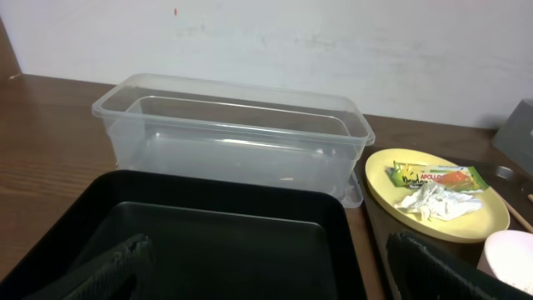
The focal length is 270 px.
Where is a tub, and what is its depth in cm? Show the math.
Position in the image: (233, 132)
Opposite edges: (91, 109), (361, 154)
Apparent span = √((361 - 91)² + (154 - 109)²) = 274 px
Actual span ≈ 29.7 cm
Distance = focal length × actual span / apparent span = 270 × 29.7 / 274 = 29.3 cm
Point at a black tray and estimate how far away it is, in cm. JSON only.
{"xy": [217, 242], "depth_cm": 28.5}
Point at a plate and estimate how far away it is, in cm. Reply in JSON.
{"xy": [492, 212], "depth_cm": 35.8}
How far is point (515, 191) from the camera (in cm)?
42.6
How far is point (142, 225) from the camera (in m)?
0.293
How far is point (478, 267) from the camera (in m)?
0.268
